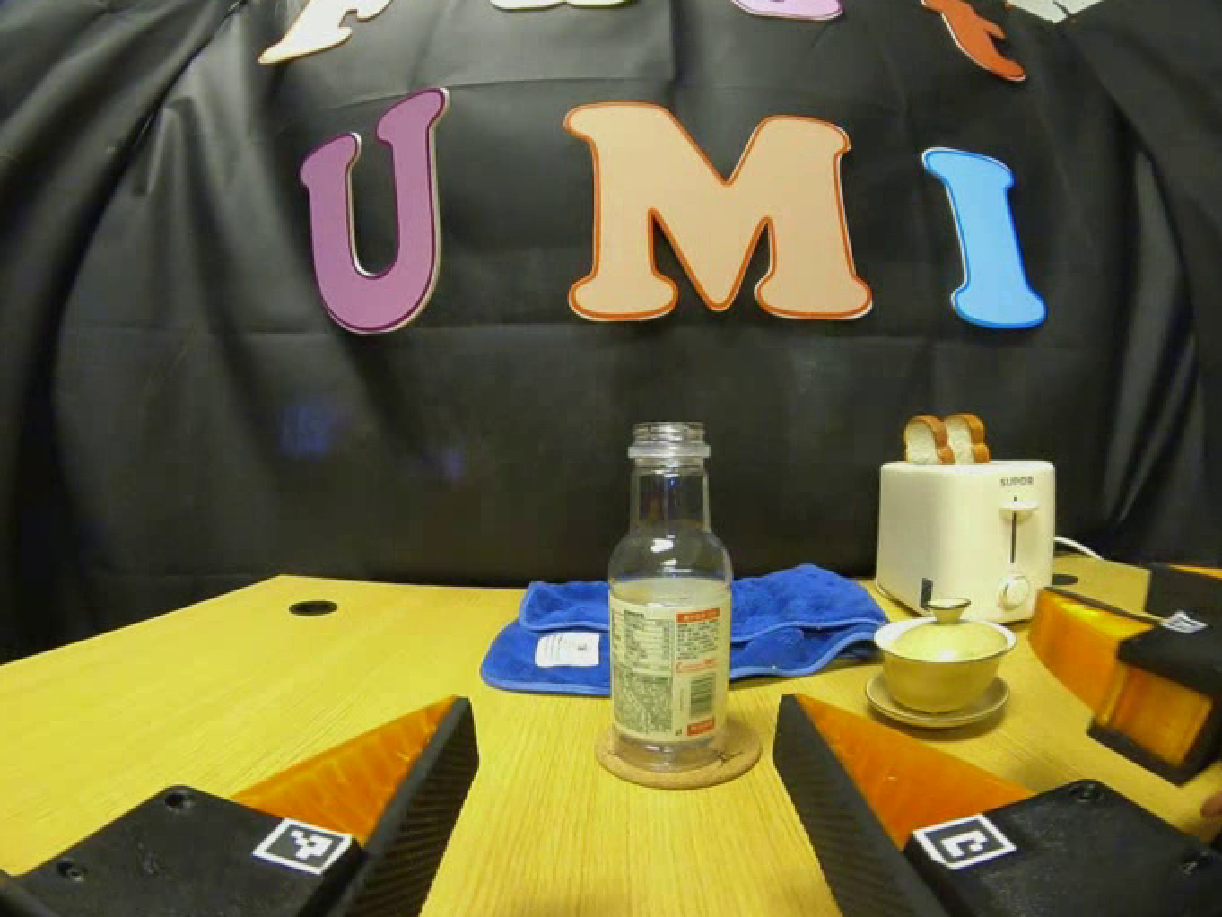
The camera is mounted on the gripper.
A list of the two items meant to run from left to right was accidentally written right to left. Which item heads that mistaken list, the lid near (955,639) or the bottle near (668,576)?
the lid
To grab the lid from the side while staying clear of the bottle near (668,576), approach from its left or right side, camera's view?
right
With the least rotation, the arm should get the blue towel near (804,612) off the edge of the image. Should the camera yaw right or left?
left
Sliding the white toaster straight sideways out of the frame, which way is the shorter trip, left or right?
right
